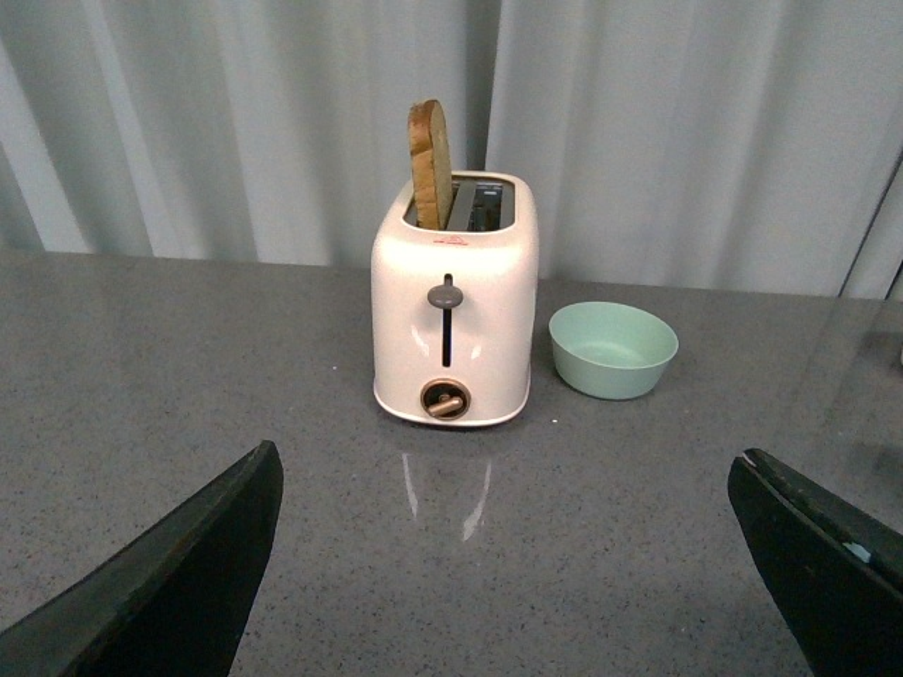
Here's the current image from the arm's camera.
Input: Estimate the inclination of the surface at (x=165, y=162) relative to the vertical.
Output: approximately 2°
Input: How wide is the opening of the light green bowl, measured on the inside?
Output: approximately 12 cm
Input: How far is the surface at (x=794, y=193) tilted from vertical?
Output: approximately 4°
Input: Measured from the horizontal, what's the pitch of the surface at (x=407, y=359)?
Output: approximately 89°
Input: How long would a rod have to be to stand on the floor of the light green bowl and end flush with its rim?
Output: approximately 4 cm
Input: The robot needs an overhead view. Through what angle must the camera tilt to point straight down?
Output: approximately 59°
